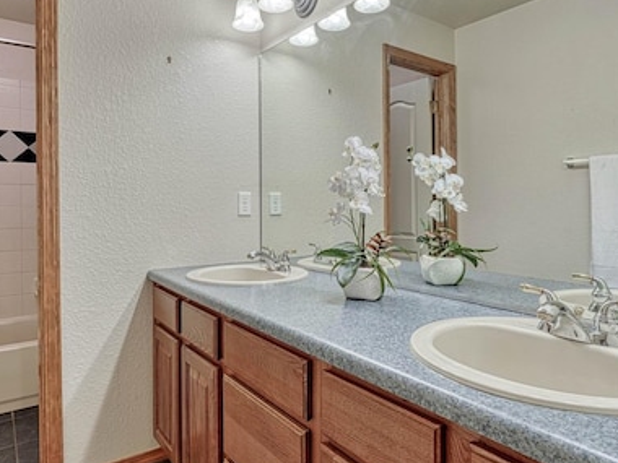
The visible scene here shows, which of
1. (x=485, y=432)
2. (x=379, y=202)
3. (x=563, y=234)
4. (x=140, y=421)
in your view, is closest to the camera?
(x=485, y=432)

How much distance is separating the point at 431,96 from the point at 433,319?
2.32 feet

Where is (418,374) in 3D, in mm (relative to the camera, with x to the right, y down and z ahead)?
(180, 232, 750)

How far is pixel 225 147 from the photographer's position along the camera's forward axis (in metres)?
2.11

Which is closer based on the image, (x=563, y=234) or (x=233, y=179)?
(x=563, y=234)

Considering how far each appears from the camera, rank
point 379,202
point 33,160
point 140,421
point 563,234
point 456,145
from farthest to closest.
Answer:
point 33,160 > point 140,421 > point 379,202 > point 456,145 > point 563,234

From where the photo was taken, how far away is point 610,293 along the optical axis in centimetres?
98

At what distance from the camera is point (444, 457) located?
72 centimetres

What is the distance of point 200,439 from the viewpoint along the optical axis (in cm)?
151

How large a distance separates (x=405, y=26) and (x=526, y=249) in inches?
33.3

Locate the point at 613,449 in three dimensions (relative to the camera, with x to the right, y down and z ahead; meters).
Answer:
(0.34, 0.24, 0.53)

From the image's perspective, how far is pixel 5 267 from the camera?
118 inches

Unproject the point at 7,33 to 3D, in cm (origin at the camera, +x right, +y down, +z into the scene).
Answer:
(-206, -136, 293)

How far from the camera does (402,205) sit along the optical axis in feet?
5.03

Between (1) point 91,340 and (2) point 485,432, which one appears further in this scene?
(1) point 91,340

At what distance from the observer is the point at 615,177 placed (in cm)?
99

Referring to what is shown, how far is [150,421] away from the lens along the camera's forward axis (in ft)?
6.45

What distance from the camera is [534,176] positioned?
1.16 m

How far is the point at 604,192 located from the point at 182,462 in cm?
159

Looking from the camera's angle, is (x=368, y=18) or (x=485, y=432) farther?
(x=368, y=18)

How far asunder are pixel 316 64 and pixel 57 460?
6.28 ft

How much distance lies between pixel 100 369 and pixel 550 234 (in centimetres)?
170

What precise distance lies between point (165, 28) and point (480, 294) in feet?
5.51
